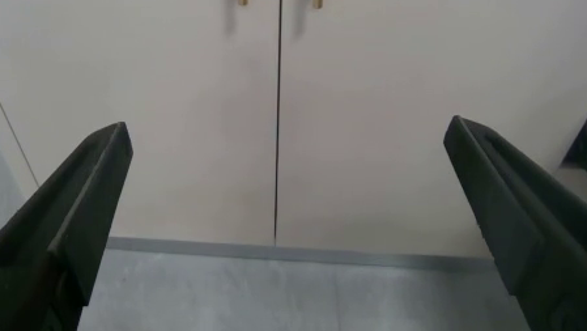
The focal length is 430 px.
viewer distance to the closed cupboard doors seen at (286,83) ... 53.1 cm
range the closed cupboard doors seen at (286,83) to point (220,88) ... 8.5 cm
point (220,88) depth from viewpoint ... 53.6 cm
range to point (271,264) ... 83.3 cm
